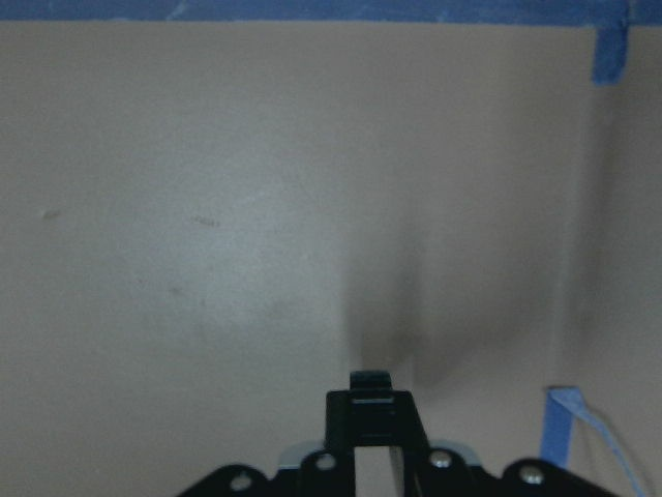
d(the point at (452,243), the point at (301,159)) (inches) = 2.4
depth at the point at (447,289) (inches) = 6.6
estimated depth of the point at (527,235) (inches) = 6.4
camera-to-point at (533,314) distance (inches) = 6.5
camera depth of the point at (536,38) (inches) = 6.0
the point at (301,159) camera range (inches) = 6.5
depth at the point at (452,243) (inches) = 6.5
